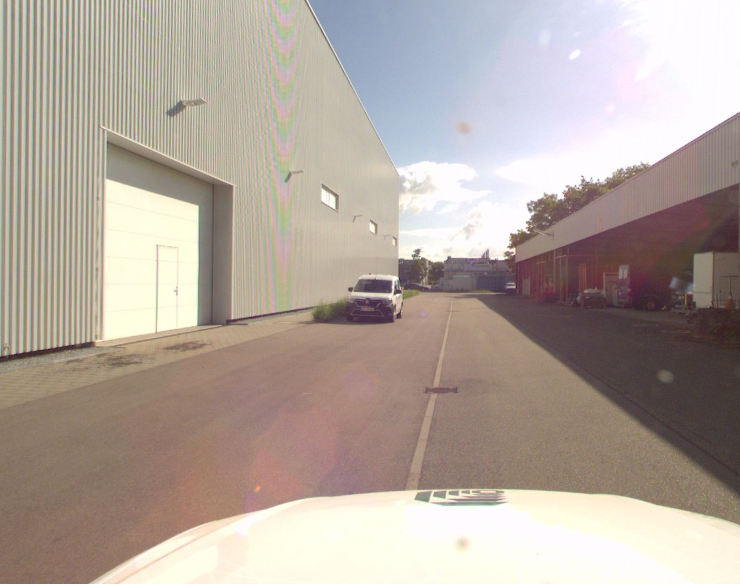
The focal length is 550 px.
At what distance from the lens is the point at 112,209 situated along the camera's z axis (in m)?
13.4

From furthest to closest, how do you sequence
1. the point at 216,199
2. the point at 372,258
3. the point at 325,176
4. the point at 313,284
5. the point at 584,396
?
the point at 372,258 → the point at 325,176 → the point at 313,284 → the point at 216,199 → the point at 584,396

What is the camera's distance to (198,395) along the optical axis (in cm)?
767

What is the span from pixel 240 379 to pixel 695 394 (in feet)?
21.4

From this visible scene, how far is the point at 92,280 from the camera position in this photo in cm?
1177

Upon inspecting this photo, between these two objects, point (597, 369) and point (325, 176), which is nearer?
point (597, 369)

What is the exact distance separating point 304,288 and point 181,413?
19925 mm

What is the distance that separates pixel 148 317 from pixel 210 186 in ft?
17.0

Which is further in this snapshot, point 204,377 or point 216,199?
point 216,199

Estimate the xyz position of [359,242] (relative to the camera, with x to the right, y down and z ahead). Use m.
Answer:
(-0.52, -3.57, 40.30)

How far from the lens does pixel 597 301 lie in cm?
2811

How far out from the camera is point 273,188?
870 inches

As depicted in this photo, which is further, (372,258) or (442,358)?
(372,258)

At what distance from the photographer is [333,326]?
729 inches

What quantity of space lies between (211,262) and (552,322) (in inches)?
468

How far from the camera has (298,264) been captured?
25.4 m

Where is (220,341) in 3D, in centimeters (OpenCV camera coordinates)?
(-340, 115, 1360)

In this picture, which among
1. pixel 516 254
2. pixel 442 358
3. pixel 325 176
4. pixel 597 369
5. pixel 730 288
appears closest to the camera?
pixel 597 369

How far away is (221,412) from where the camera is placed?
6.69m

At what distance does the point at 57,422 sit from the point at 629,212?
68.6 ft

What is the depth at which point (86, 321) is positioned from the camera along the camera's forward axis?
11598 millimetres

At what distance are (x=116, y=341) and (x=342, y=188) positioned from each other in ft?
76.0

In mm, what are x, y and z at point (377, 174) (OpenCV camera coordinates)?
(1008, -10310, 49104)
